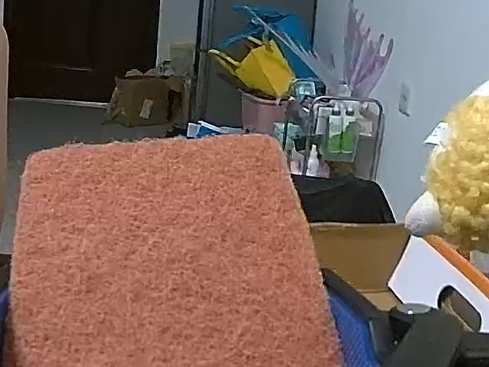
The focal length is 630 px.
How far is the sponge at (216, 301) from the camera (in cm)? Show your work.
Physical size ≈ 6.6 cm
Endpoints: (9, 299), (330, 303)
Size in the image = √((330 - 9)² + (303 - 299)²) = 321 px
Distance from the camera = focal length × physical size / size in the image = 630 × 6.6 / 321 = 13.0 cm
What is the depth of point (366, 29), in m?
2.20
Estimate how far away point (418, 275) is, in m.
0.51
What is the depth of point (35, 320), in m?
0.12
